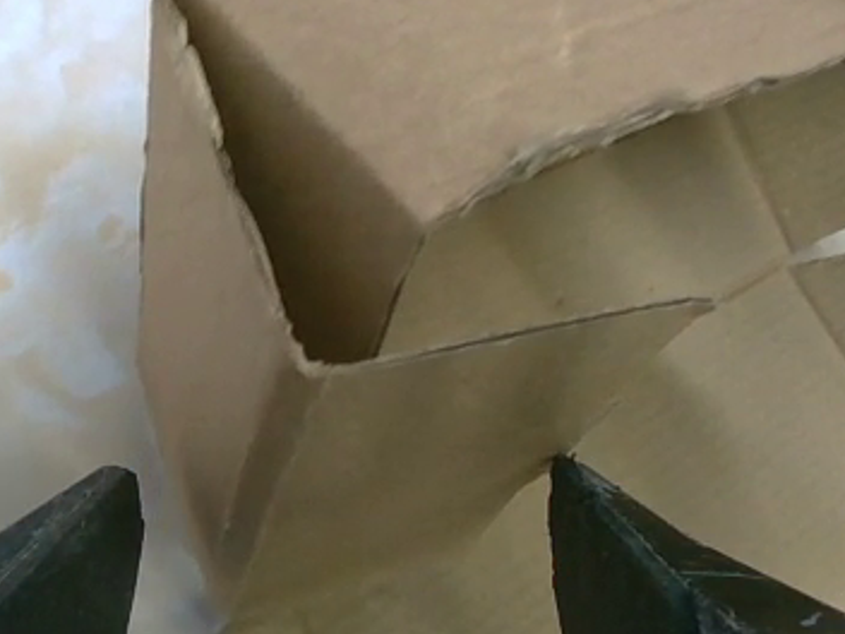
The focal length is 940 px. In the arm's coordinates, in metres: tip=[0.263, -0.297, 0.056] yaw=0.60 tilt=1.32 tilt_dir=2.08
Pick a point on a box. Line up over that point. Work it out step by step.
Box: pixel (505, 154)
Where the gripper would land: (340, 487)
Offset right in the image ≈ -0.004 m
Offset up in the image ≈ 0.015 m
Image right, in the arm's axes = (cos(yaw), sin(yaw)) = (cos(0.60), sin(0.60)) = (0.825, 0.565)
Image up, in the arm's axes = (-sin(yaw), cos(yaw)) = (-0.565, 0.825)
Move = offset right × image right + offset up × image up = -0.004 × (0.825, 0.565) + 0.015 × (-0.565, 0.825) = (-0.012, 0.010) m
New position = tip + move = (0.263, -0.297) + (-0.012, 0.010) = (0.251, -0.287) m
Length of the move = √((-0.012)² + 0.010²) = 0.016 m
Lined up already (within 0.02 m)? 0.016 < 0.02, so yes
